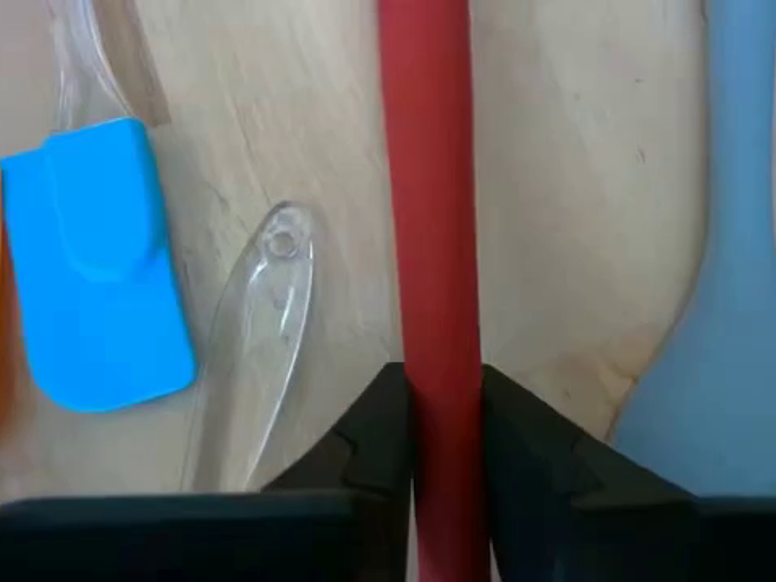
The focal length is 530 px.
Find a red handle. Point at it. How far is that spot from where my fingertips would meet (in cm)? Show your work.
Where the fingertips would meet: pixel (442, 387), depth ≈ 11.0 cm
Red handle: pixel (424, 25), depth ≈ 7.9 cm
Forward = object depth − fingertip depth = 7.9 − 11.0 = -3.1 cm
Right of the fingertips ≈ -0.6 cm
Down from the fingertips ≈ -6.0 cm
Straight-line distance = √(forward² + right² + down²) = √((-3.1)² + (-0.6)² + (-6.0)²) = 6.8 cm
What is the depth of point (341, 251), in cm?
10.7
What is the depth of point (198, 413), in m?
0.101
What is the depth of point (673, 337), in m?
0.107
